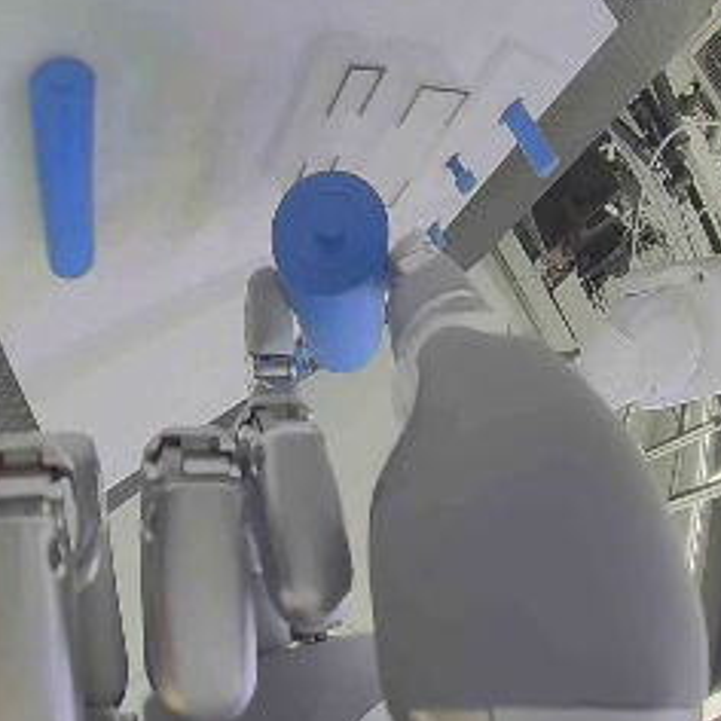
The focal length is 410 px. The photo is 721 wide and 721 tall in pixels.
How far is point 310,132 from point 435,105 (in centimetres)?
5.8

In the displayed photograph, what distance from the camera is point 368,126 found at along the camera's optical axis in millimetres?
153

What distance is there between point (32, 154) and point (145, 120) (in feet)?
0.105

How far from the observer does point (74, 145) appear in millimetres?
73

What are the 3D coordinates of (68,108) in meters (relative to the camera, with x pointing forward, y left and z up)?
(0.066, 0.059, 0.043)

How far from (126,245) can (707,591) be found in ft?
8.618

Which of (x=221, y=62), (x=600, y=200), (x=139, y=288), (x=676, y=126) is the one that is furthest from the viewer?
(x=600, y=200)

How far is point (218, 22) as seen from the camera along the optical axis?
3.63 inches

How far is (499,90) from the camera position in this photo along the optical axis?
22.7 cm

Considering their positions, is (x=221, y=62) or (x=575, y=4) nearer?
(x=221, y=62)

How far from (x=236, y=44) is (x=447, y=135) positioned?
6.28 inches

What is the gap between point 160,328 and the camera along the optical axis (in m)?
0.191

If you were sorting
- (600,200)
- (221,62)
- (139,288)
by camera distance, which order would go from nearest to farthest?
1. (221,62)
2. (139,288)
3. (600,200)

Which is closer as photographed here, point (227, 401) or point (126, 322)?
point (126, 322)

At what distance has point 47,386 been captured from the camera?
5.97 inches

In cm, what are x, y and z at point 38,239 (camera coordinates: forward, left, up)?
(9.8, 9.5, 3.0)

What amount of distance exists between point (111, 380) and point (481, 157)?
0.932 feet

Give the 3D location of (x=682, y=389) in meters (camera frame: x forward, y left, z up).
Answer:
(0.321, -0.306, -0.017)

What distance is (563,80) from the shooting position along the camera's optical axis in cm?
28.3

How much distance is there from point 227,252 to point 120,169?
79 mm

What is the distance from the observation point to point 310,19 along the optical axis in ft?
0.364

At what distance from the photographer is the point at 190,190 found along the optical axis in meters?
0.135

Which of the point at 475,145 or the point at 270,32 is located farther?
the point at 475,145
